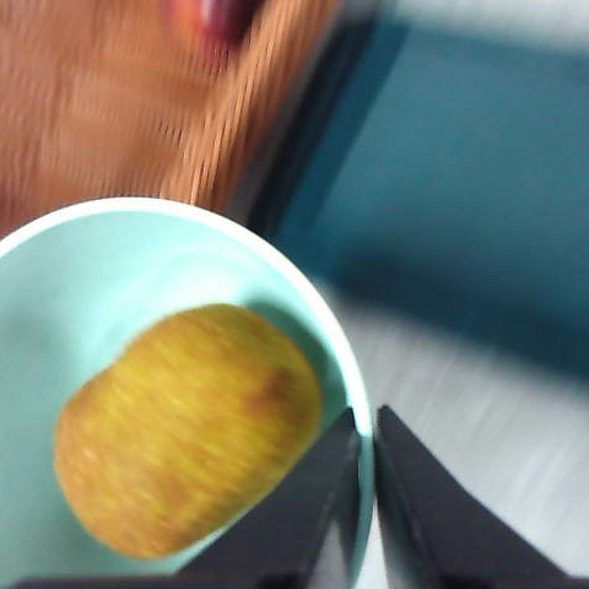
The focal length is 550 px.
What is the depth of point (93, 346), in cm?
16.3
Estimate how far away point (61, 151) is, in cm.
33.4
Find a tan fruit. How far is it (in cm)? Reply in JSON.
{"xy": [196, 422], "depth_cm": 12.6}
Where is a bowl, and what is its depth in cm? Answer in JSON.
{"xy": [59, 295], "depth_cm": 14.9}
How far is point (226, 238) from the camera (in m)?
0.12
